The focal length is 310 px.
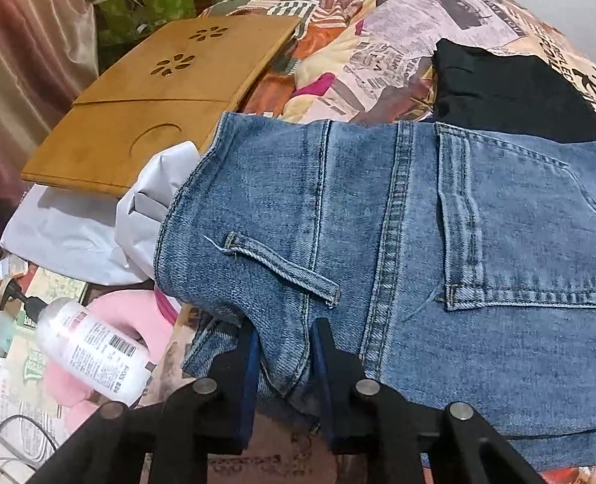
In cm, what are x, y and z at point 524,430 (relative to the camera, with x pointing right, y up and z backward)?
(9.9, -7.9, -8.7)

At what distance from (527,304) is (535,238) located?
0.04m

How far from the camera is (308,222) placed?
14.0cm

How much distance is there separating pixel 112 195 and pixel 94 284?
130 millimetres

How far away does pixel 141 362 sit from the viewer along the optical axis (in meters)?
0.25

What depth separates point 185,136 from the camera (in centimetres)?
32.8

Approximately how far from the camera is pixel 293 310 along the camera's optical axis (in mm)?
122

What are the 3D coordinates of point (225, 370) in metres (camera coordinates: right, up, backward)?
(-0.021, -0.038, -0.085)

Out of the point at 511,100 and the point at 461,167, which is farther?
the point at 511,100

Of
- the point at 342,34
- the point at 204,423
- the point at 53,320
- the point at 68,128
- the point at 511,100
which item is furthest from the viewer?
the point at 342,34

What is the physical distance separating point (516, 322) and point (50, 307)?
36.6 centimetres

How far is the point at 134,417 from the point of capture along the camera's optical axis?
2.48 inches

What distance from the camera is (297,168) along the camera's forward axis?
152 millimetres

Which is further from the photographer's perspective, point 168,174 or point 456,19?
point 456,19

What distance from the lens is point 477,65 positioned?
0.30m

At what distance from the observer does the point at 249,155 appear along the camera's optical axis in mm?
153

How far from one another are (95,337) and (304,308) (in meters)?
0.23

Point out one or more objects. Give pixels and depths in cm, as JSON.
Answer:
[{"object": "white garment", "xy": [94, 229], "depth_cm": 37.3}, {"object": "wooden lap tray", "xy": [164, 98], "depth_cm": 37.2}, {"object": "lotion bottle", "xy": [94, 349], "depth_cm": 23.0}, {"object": "black garment", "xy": [511, 93], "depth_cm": 27.3}]
